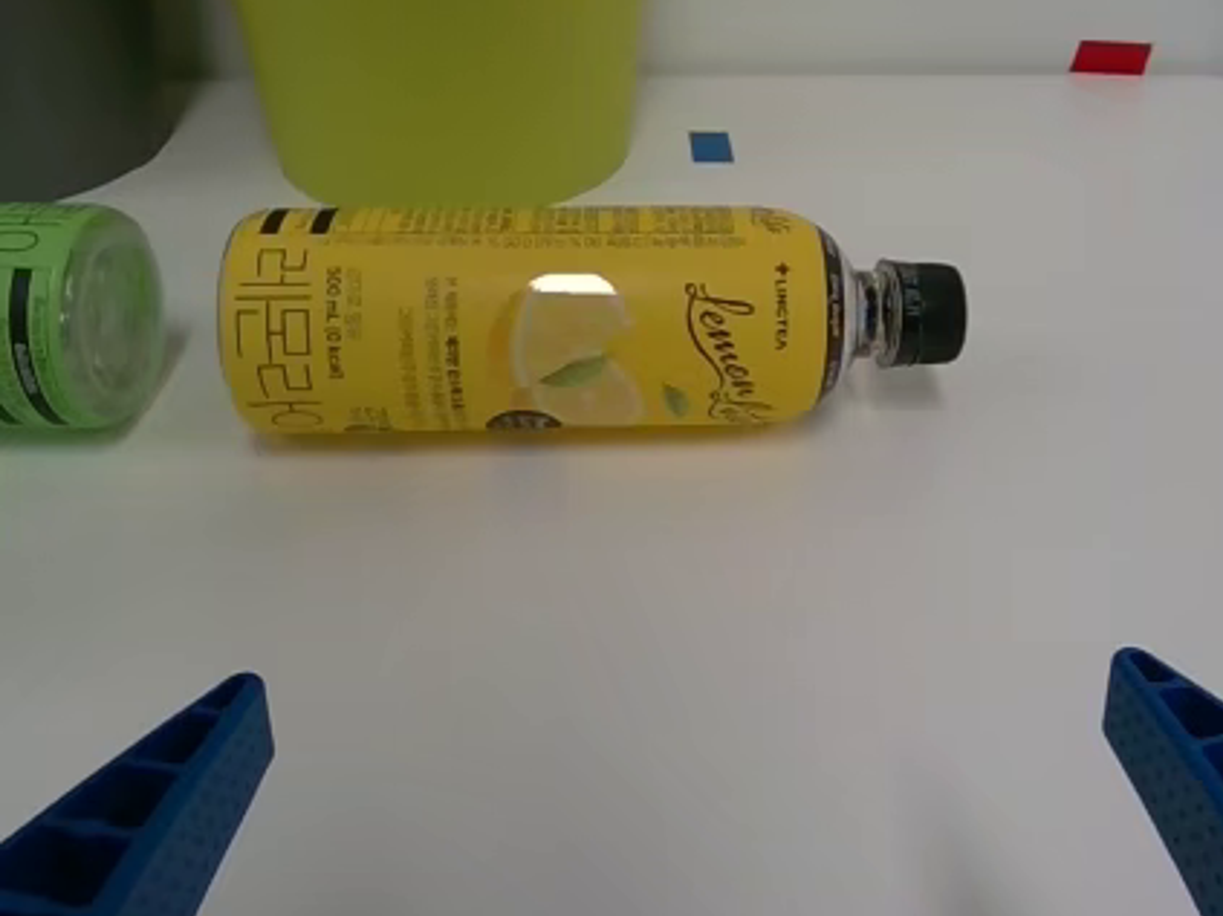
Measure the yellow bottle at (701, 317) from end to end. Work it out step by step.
Real size ≈ 20.3 cm
Endpoints: (220, 323), (963, 315)
Size in pixels = √((963 − 220)² + (323 − 315)²) = 743 px
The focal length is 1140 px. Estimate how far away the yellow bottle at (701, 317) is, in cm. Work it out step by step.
Depth = focal length × real size ÷ size in pixels = 1140 × 20.3 ÷ 743 = 31.1 cm
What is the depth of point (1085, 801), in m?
0.236
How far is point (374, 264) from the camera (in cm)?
29.8
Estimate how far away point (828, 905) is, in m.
0.215
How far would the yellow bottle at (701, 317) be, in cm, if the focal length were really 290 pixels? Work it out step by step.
Depth = focal length × real size ÷ size in pixels = 290 × 20.3 ÷ 743 = 7.9 cm
